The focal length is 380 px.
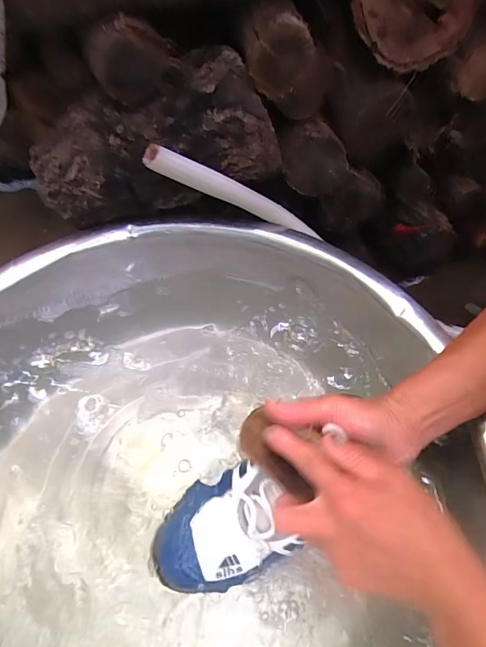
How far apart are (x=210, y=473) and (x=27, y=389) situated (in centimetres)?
24.0

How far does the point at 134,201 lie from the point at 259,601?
0.45 meters

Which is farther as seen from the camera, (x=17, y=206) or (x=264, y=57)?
(x=17, y=206)

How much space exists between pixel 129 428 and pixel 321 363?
0.25m

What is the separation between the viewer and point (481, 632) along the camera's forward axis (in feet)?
0.69

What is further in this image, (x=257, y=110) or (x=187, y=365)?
(x=187, y=365)

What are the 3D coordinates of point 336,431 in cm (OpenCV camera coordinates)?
(7.9, 9.1, 32.5)

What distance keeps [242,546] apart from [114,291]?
14.43 inches

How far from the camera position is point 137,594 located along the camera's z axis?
0.36 meters

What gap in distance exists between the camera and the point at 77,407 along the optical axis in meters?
0.46

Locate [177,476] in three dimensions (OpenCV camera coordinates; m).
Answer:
(-0.071, 0.168, 0.419)

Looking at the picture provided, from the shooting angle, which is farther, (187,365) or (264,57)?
(187,365)

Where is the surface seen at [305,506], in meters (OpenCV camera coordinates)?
(0.048, 0.139, 0.292)

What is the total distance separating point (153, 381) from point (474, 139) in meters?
0.54

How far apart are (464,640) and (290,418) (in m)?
0.17

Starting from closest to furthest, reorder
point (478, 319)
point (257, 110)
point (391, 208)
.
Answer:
1. point (478, 319)
2. point (257, 110)
3. point (391, 208)

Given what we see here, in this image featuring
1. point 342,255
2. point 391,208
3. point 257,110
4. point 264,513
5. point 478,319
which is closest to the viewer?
point 478,319

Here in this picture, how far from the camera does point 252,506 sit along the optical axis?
359 mm

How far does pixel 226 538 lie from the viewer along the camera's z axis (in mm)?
366

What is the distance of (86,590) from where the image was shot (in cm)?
35.7

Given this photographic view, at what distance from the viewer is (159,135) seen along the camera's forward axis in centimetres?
41.7

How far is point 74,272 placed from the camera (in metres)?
0.52

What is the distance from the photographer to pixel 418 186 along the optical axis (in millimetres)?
594
